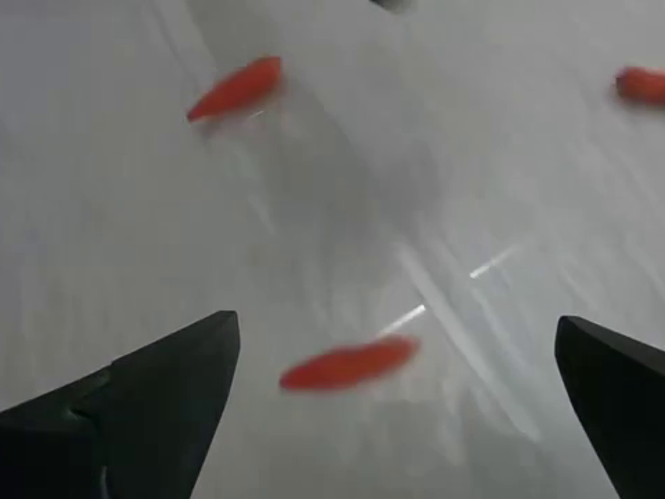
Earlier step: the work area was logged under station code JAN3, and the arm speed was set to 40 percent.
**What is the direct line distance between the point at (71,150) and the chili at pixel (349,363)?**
About 0.193 m apart.

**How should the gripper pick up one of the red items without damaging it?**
Close the jaws gently across its narrow middle so it isn't crushed.

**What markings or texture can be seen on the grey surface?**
It has pale streaks and shiny glare lines running across it.

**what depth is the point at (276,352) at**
Around 0.195 m.

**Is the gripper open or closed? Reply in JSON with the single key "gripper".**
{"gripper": "open"}

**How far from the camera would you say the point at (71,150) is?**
Somewhere near 0.253 m.

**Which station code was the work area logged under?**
The work area was logged under station code JAN3.

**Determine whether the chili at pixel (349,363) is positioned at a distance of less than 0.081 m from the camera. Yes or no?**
No.

